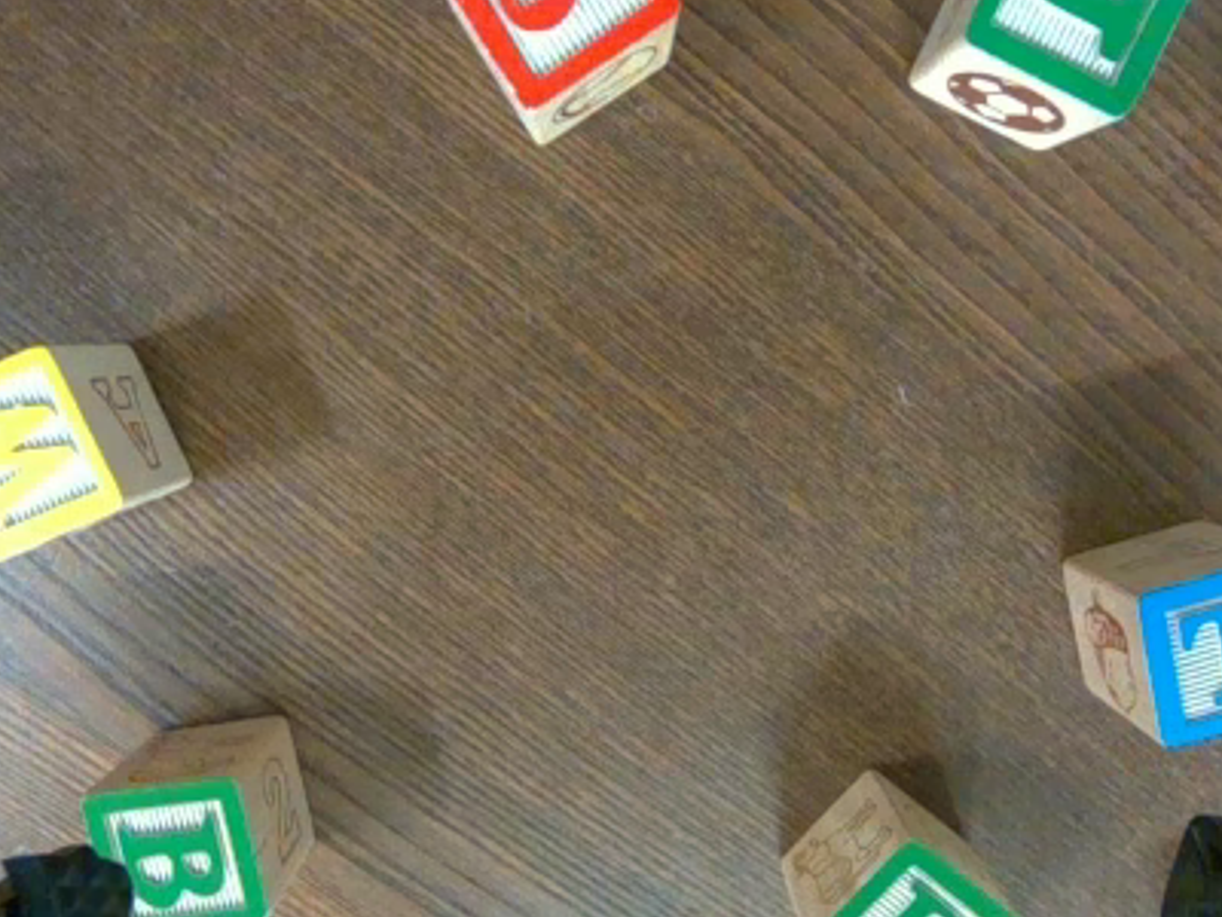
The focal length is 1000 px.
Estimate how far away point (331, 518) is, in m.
0.202
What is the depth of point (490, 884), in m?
0.219
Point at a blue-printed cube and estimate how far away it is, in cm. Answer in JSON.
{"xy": [1189, 600], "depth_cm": 17.4}
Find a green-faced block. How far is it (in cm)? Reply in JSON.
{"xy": [905, 915], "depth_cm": 18.7}
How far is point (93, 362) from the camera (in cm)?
17.8
